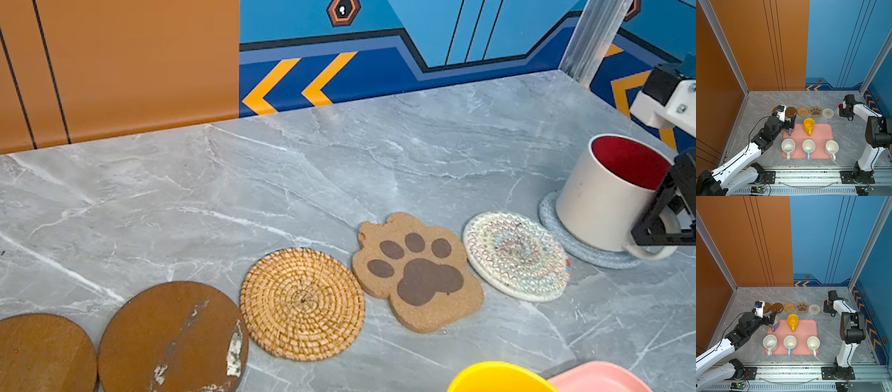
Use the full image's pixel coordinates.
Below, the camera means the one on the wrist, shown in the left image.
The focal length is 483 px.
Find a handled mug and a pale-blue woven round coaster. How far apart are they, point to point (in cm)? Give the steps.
Handled mug: pixel (603, 201), depth ~ 45.8 cm
Pale-blue woven round coaster: pixel (588, 254), depth ~ 48.6 cm
Offset across the image ~ 5.2 cm
Depth offset = 48.6 - 45.8 = 2.8 cm
Distance = sqrt(offset across the image**2 + depth offset**2) = sqrt(5.2**2 + 2.8**2) = 5.9 cm
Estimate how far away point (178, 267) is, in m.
0.427
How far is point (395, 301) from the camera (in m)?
0.419
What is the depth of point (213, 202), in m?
0.488
